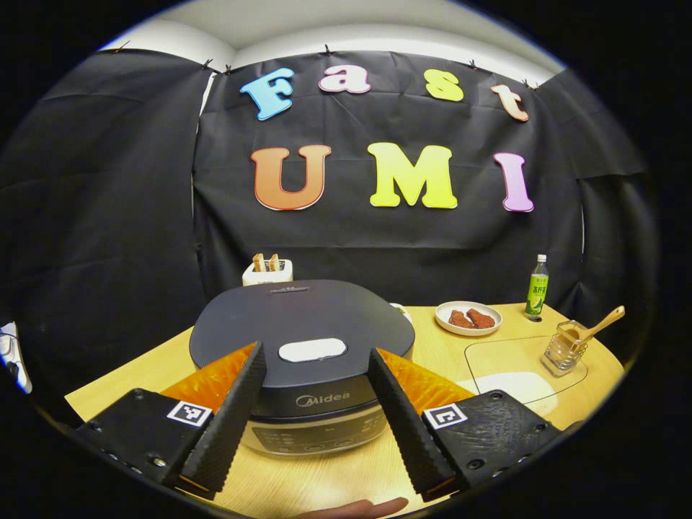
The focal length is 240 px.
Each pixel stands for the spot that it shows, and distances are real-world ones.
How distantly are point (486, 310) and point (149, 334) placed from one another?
118.5 cm

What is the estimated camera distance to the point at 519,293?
0.806 m

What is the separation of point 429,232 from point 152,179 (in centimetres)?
108.5

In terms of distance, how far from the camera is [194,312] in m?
0.809

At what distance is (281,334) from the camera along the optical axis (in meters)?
0.173

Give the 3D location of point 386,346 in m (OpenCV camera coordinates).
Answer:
(0.032, 0.074, 0.162)

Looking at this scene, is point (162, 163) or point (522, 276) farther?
point (522, 276)

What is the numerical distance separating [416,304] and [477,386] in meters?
0.599

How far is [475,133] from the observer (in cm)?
72.8

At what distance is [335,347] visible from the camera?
16.0cm

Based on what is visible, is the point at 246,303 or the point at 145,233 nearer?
the point at 246,303

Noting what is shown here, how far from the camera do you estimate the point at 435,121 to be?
0.745 meters

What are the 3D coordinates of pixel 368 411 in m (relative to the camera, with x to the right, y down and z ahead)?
(0.021, 0.132, 0.140)

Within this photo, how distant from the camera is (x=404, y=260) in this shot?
2.794ft

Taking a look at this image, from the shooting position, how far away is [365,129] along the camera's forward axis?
2.583 ft

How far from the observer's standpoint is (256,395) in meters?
0.104

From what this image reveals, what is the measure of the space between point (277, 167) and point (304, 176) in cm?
12.2

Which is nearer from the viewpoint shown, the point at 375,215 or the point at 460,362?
the point at 460,362

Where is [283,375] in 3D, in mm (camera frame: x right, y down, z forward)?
(-39, 84, 126)

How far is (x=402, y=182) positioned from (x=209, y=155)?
81.4cm

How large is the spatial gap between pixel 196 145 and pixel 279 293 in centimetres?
97.1

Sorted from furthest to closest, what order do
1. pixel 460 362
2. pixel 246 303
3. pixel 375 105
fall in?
1. pixel 375 105
2. pixel 460 362
3. pixel 246 303

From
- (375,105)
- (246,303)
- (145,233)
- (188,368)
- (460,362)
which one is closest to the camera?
(246,303)
